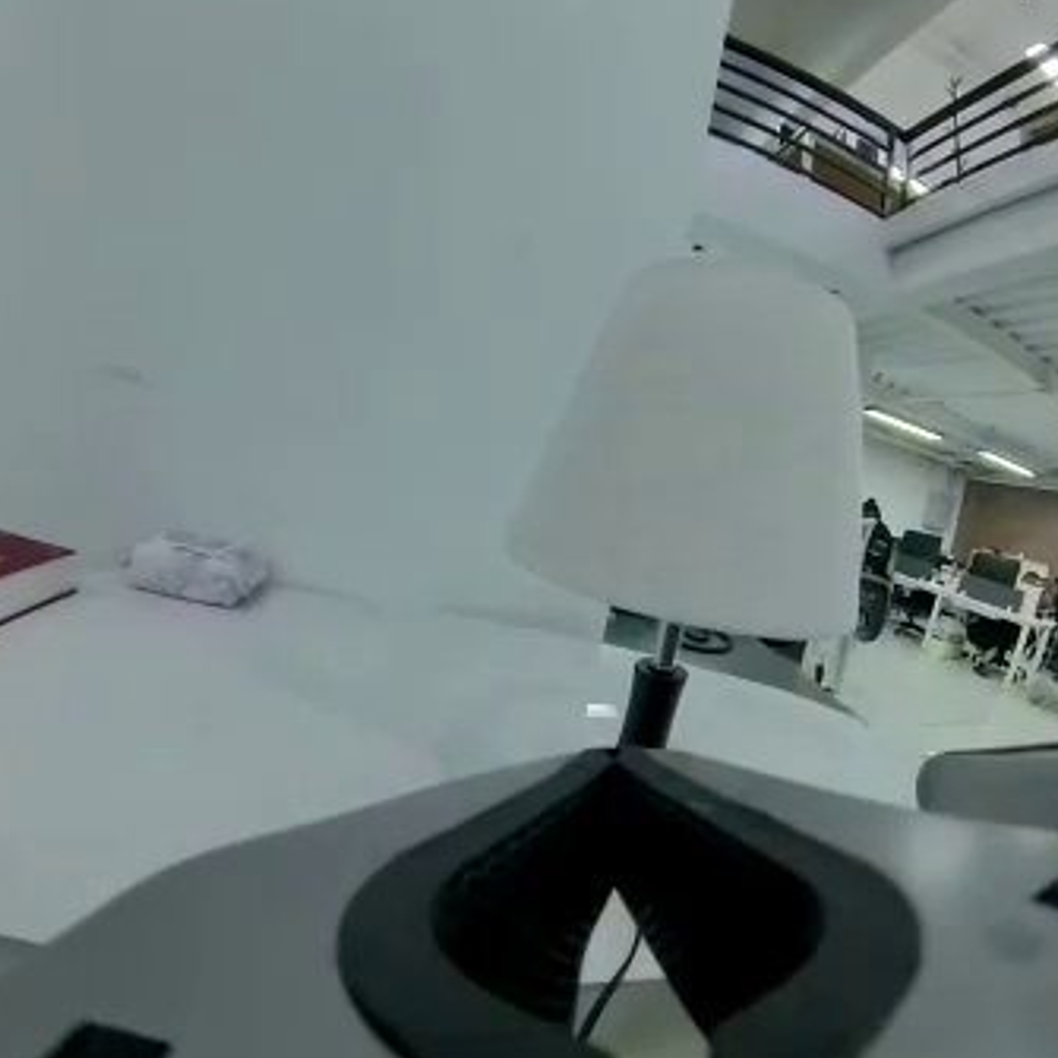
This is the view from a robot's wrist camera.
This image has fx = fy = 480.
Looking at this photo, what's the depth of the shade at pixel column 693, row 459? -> I'd say 20.4 centimetres.
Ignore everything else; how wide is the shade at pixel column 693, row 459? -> I'd estimate 15.4 centimetres.
